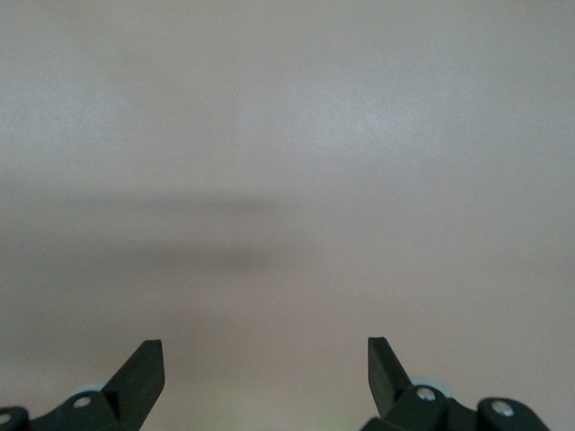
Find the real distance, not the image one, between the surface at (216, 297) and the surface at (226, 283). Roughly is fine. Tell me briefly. 3 centimetres
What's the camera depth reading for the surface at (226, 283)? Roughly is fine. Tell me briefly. It's about 62 centimetres away.
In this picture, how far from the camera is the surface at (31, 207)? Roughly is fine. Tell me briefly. That's 61 centimetres.
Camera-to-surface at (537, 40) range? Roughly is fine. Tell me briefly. Looks like 54 centimetres.
